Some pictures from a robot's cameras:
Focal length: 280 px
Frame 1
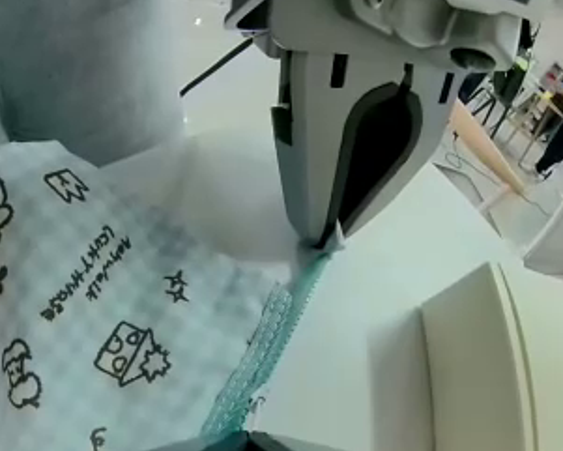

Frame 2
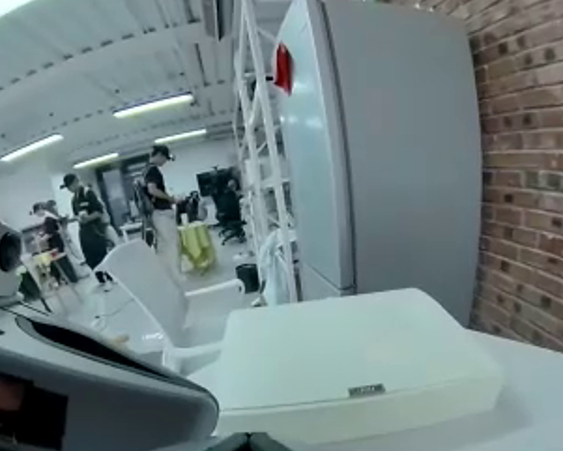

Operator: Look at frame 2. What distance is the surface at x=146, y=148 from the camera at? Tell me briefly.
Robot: The camera is 425.8 centimeters from the surface at x=146, y=148.
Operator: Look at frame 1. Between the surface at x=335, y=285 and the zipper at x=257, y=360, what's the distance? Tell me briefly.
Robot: Close to 7.1 centimeters.
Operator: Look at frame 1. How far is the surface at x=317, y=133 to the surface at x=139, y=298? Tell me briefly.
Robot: About 10.0 centimeters apart.
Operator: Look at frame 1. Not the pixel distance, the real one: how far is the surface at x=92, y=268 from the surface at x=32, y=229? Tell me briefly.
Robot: About 2.6 centimeters apart.
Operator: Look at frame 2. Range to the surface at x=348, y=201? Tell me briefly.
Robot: 80.7 centimeters or so.
